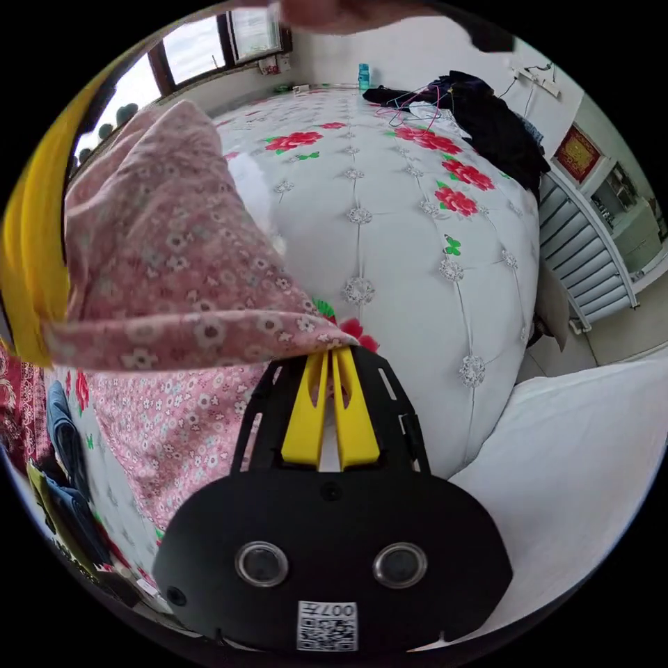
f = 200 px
(1) What's the camera's distance to the spot at x=313, y=422 (millimeters)? Answer in JSON.
Solution: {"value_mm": 72}
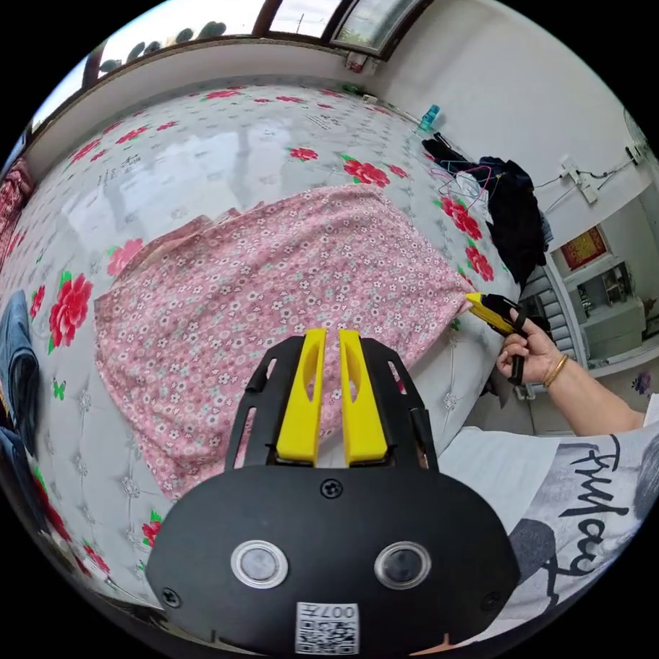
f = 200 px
(2) What's the camera's distance to the spot at x=431, y=391 (millimeters)? Answer in JSON.
Solution: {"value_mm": 283}
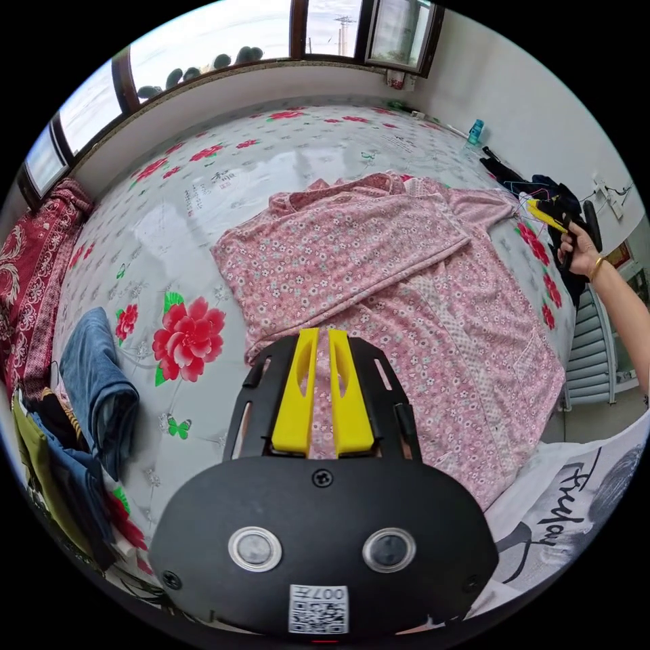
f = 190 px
(3) What's the camera's distance to the spot at x=264, y=213 (millimeters)? Answer in JSON.
Solution: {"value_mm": 299}
